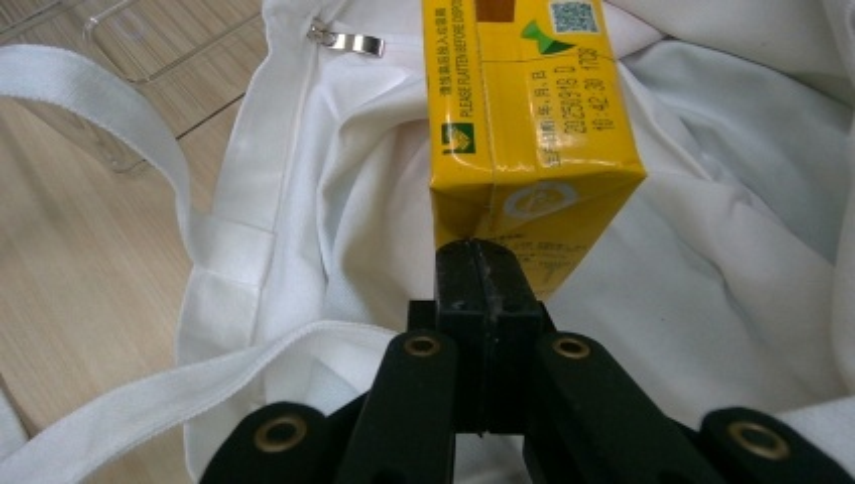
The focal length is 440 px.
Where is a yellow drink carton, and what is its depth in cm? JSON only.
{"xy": [529, 111], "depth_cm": 9.3}
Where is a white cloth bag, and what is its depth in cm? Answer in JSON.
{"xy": [708, 273], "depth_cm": 17.1}
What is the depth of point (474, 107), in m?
0.094
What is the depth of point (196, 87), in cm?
23.0
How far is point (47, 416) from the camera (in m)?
0.170
